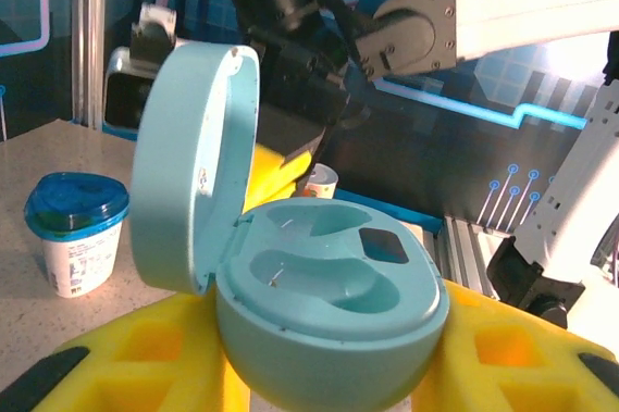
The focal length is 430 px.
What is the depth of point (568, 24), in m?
0.310
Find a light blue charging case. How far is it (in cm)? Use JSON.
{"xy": [361, 347], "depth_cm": 5.8}
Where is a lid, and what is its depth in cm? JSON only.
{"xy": [197, 134], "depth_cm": 6.3}
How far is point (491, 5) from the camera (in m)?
0.295
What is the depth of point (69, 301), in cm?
44.0
